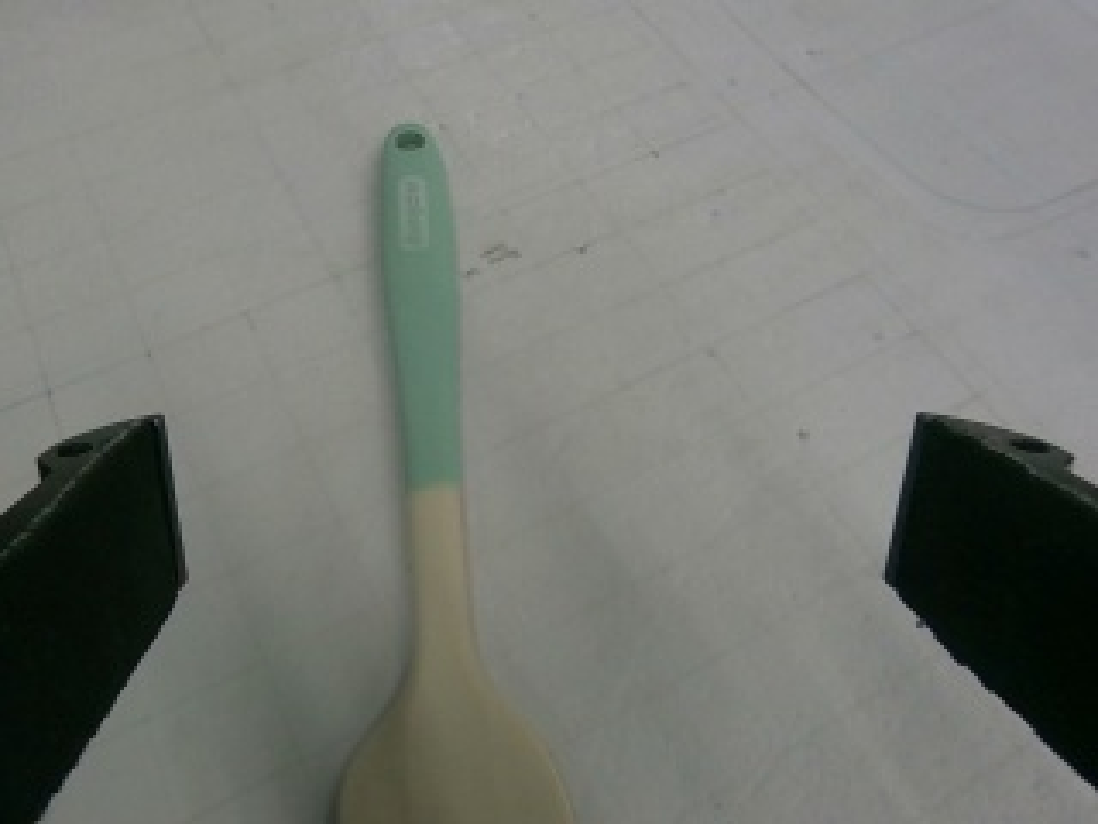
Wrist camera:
> Camera-to-spoon range? No need to be exact. Spell it out.
five inches
> Could a parallel gripper set to 1.2 inches close around the handle? Write 1 for yes and 0 for no.
1
